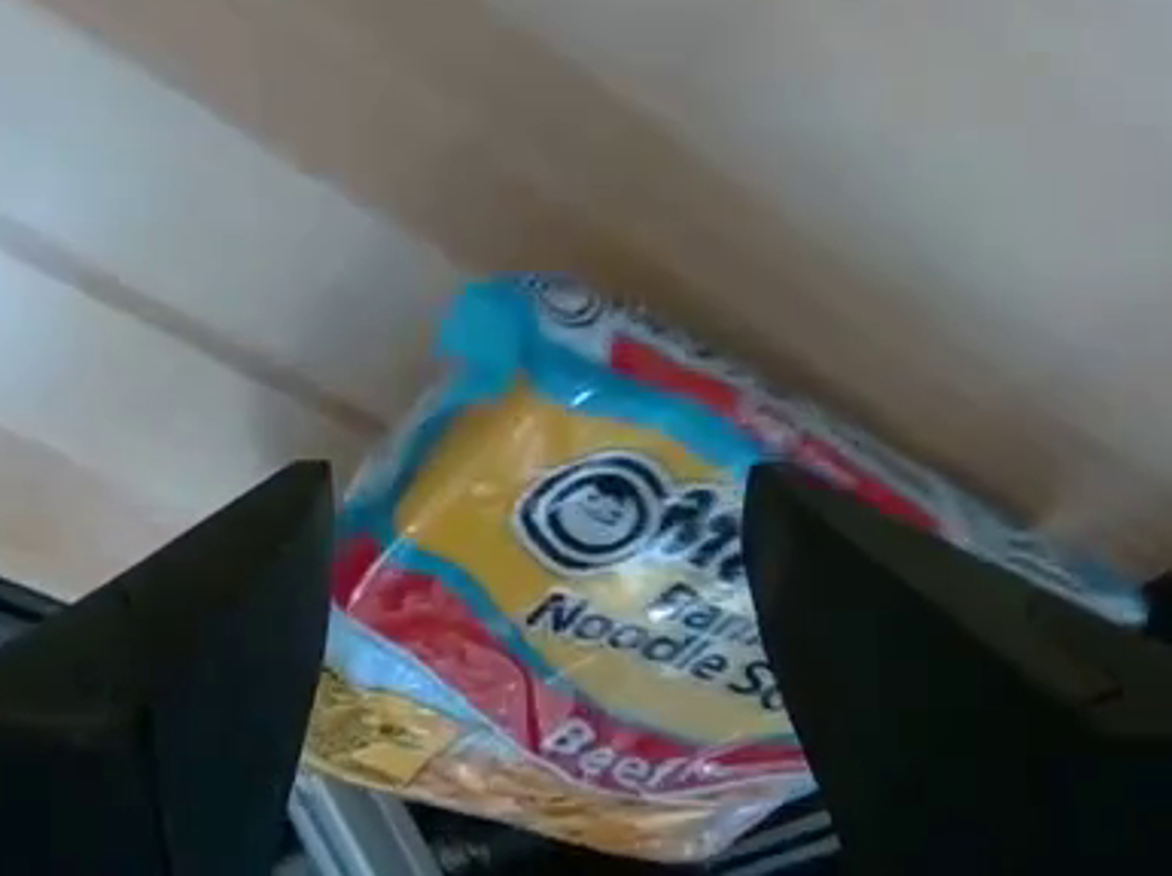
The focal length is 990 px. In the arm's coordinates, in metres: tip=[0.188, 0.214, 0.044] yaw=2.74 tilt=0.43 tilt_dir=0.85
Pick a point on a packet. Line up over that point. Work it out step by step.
Packet: at (546, 698)
Going straight down, the gripper lands at: (551, 423)
Error right in the picture ≈ 0.004 m
Error up in the picture ≈ -0.052 m
Picture right, in the arm's axes = (cos(yaw), sin(yaw)) = (cos(2.74), sin(2.74)) = (-0.920, 0.391)
Picture up, in the arm's axes = (-sin(yaw), cos(yaw)) = (-0.391, -0.920)
Move = error right × picture right + error up × picture up = 0.004 × (-0.920, 0.391) + (-0.052) × (-0.391, -0.920) = (0.017, 0.049) m
Target = tip + move = (0.188, 0.214) + (0.017, 0.049) = (0.205, 0.263) m
Length of the move = √(0.017² + 0.049²) = 0.052 m
Lined up before moving (within 0.02 m)? 0.052 ≥ 0.02, so no
